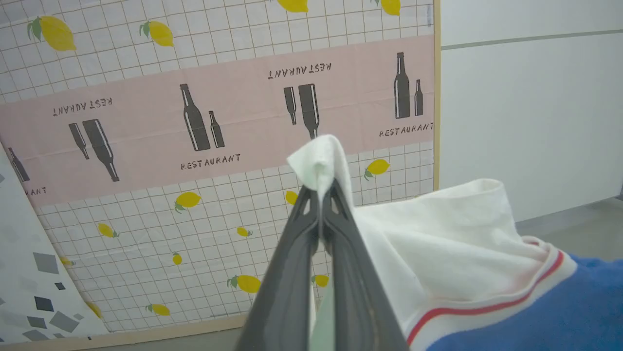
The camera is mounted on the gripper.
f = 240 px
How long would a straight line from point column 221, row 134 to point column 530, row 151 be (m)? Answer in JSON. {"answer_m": 1.265}
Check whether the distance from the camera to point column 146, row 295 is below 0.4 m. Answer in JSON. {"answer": false}
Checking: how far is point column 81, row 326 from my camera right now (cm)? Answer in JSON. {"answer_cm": 83.8}
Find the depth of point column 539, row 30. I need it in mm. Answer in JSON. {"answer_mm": 866}
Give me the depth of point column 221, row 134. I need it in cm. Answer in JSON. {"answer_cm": 67.1}
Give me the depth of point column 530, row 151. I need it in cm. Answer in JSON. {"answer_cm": 100.8}
